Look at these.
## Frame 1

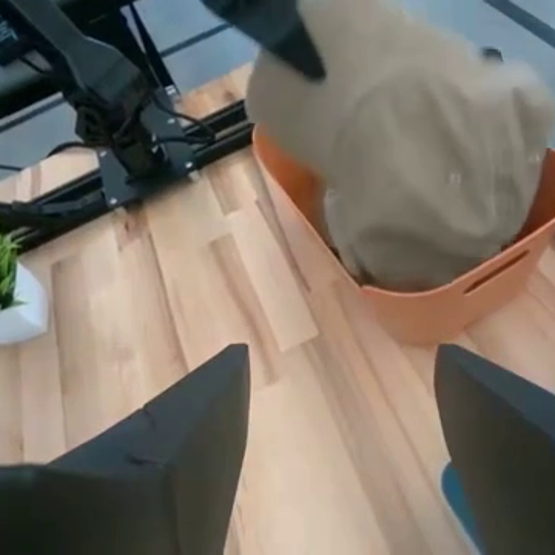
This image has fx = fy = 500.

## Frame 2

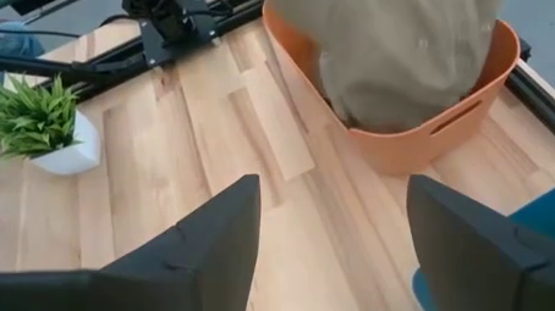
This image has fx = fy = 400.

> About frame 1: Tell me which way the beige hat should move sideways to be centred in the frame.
left
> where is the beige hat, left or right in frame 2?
right
